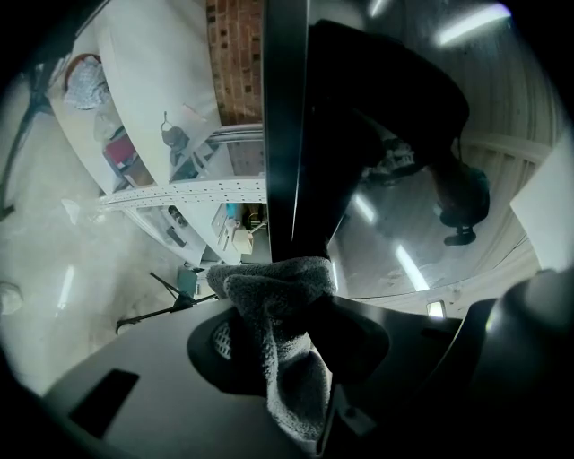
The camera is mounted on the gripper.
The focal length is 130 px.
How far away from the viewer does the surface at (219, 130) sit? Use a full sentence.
The estimated depth of the surface at (219, 130) from the camera is 738 mm.
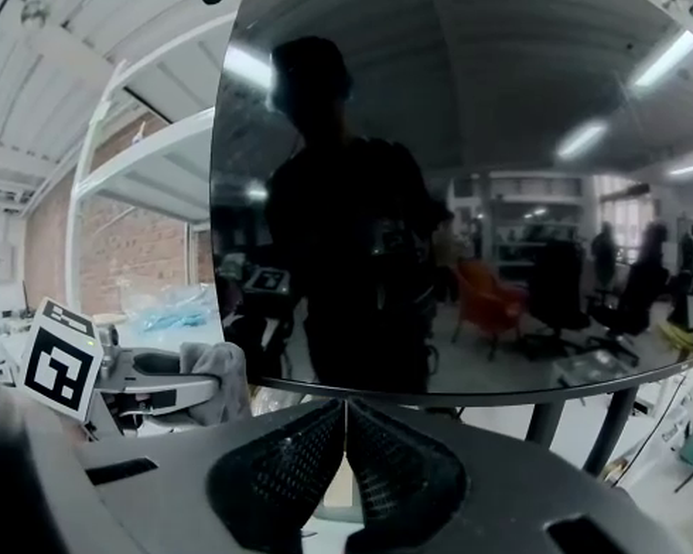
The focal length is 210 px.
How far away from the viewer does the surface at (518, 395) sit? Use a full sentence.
The estimated depth of the surface at (518, 395) from the camera is 152 mm.
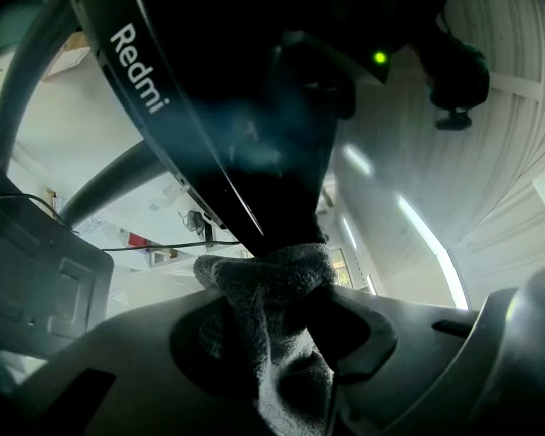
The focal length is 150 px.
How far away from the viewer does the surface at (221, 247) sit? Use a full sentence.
The estimated depth of the surface at (221, 247) from the camera is 765 mm.
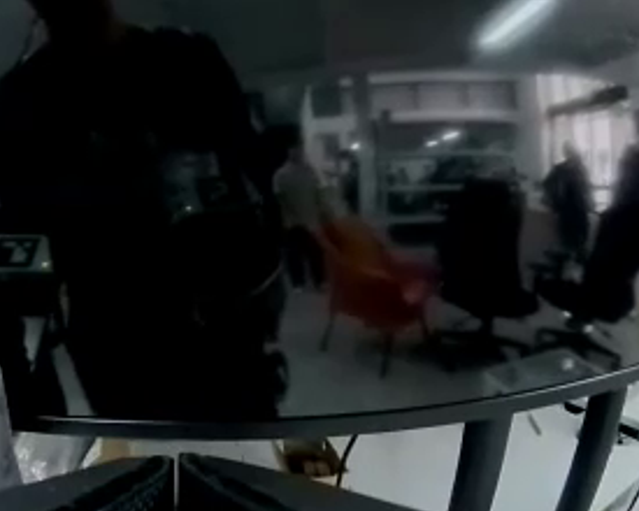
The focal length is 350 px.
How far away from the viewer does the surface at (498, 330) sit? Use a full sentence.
The estimated depth of the surface at (498, 330) from the camera is 228 mm.
